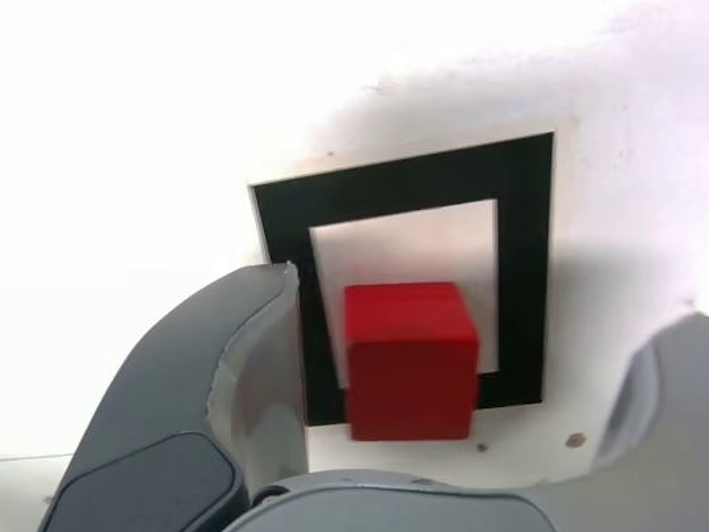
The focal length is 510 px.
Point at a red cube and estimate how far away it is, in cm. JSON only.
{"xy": [412, 335], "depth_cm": 15.5}
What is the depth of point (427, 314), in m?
0.17
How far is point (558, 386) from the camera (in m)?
0.20
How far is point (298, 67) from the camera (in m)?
0.15
